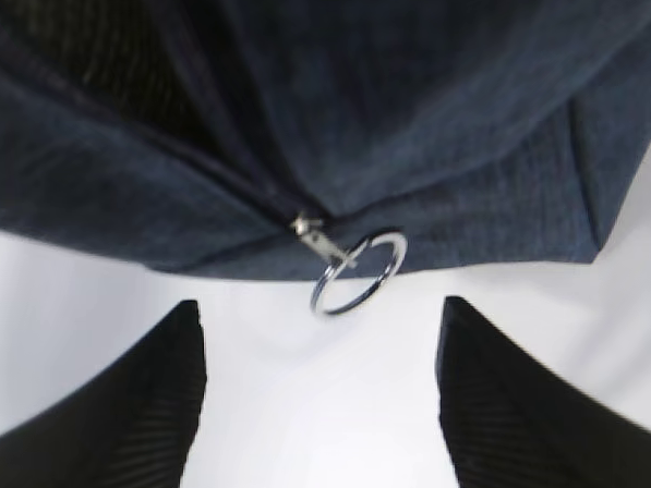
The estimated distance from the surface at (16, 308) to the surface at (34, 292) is 1.4 cm.
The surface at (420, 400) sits 18.8 cm from the camera.
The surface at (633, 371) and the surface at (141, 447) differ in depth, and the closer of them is the surface at (141, 447).
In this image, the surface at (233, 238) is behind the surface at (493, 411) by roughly 2.4 cm.
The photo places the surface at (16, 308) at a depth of 27.6 cm.
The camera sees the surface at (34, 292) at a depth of 27.3 cm.
